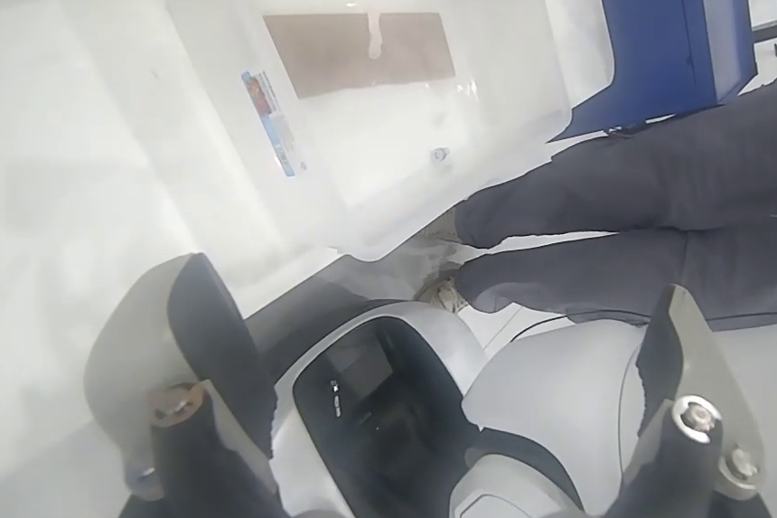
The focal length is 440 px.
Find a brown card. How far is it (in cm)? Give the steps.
Location: (327, 52)
Opposite edges: (355, 12), (365, 87)
Size in the image = sqrt((365 - 355)^2 + (87 - 12)^2) = 76 px
Real size: about 6.3 cm
Depth = focal length * real size / size in the image = 440 * 6.3 / 76 = 36.5 cm
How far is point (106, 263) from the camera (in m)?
0.233
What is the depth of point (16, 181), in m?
0.206
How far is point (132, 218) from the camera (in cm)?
24.3
